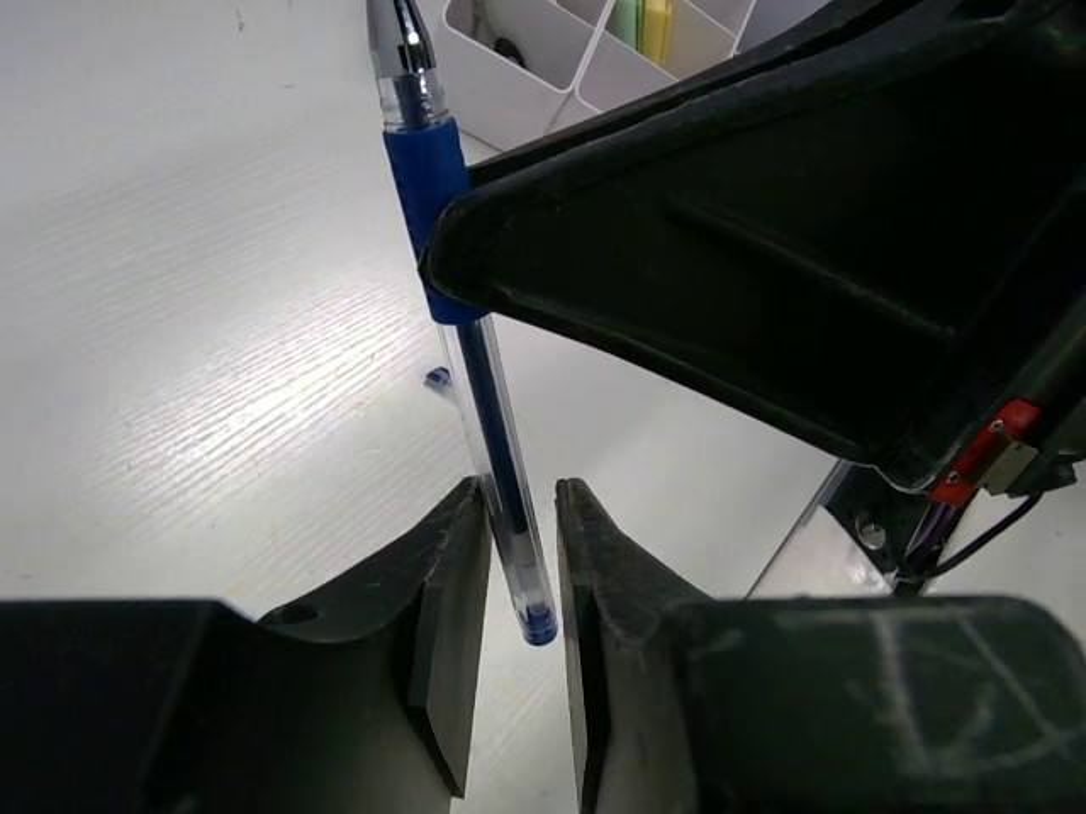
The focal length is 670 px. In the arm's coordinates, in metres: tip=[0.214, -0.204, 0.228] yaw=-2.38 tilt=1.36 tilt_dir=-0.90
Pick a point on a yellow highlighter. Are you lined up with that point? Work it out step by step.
Yellow highlighter: pixel (662, 34)
Going straight down, the gripper lands at: (521, 488)
Offset right in the picture: about 0.144 m
Offset up in the picture: about 0.395 m
Picture right, in the arm's axes = (cos(yaw), sin(yaw)) = (cos(-2.38), sin(-2.38)) = (-0.724, -0.690)
Picture up, in the arm's axes = (-sin(yaw), cos(yaw)) = (0.690, -0.724)
Move = offset right * picture right + offset up * picture up = 0.144 * (-0.724, -0.690) + 0.395 * (0.690, -0.724) = (0.168, -0.385) m
Goal = tip + move = (0.214, -0.204) + (0.168, -0.385) = (0.382, -0.589) m
Length of the move = sqrt(0.168^2 + (-0.385)^2) = 0.420 m
Lined up (within 0.02 m)? 0.420 >= 0.02, so no
